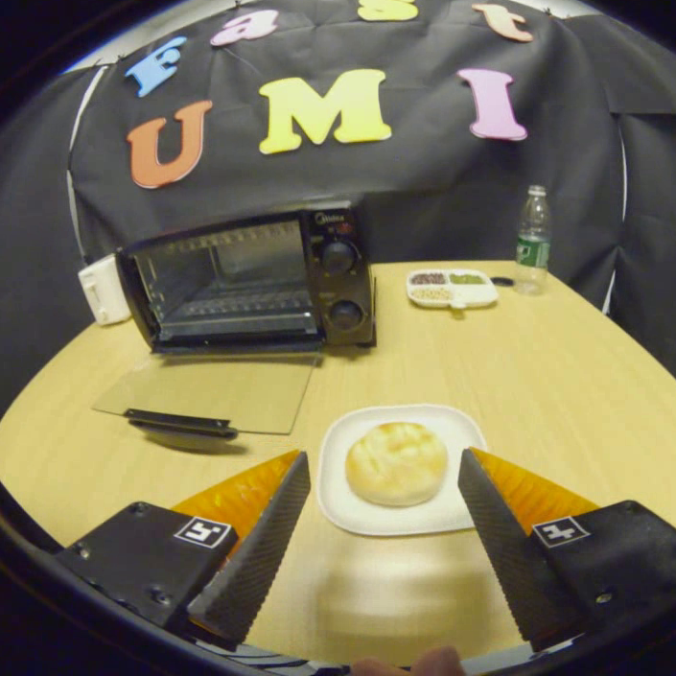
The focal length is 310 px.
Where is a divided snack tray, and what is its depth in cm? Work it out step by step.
Pixel: (458, 289)
Endpoints: (407, 288), (495, 288)
Size in pixels = 495 - 407 = 88 px
Actual size: about 15.2 cm
Distance = focal length * actual size / size in pixels = 310 * 15.2 / 88 = 53.5 cm
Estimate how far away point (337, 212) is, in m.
0.291
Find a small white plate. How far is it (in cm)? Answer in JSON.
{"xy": [361, 516], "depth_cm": 19.4}
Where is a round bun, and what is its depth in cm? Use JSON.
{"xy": [399, 454], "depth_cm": 20.4}
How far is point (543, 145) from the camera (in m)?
0.621
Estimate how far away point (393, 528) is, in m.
0.183
